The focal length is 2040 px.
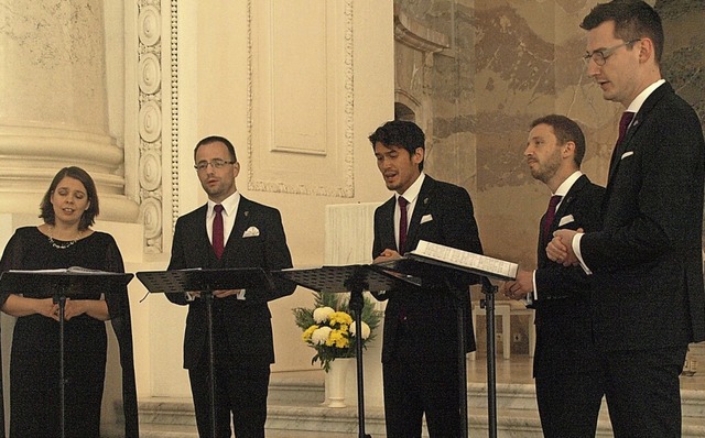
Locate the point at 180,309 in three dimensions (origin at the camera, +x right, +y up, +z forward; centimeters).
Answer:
(-122, -64, 1442)

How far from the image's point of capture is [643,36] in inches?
261

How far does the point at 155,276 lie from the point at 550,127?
185 centimetres

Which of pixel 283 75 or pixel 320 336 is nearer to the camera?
pixel 320 336

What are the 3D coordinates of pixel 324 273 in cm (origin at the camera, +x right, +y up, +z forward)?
(-11, -22, 827)

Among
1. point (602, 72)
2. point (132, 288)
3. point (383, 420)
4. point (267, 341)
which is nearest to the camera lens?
point (602, 72)

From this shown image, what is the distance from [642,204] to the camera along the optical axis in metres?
6.41

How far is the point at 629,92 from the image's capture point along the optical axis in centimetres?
670

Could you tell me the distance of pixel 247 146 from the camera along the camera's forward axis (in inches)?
612

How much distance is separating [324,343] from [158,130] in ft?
11.1

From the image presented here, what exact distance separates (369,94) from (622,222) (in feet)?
35.0

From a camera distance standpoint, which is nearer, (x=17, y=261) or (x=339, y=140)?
(x=17, y=261)

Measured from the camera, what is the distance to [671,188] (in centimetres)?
634

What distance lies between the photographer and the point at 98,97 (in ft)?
49.5

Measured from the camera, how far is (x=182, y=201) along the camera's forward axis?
592 inches

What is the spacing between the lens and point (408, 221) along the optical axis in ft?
29.9

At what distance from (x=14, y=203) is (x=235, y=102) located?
7.92ft

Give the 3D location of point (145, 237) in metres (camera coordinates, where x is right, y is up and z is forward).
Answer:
(-1.53, -0.13, 15.12)

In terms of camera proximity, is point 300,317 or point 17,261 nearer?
point 17,261

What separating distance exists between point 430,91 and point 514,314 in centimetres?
318

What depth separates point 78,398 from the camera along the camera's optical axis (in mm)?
10510

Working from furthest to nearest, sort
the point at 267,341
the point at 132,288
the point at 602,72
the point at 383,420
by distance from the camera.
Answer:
the point at 132,288 > the point at 383,420 > the point at 267,341 > the point at 602,72

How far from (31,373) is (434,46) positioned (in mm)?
12120
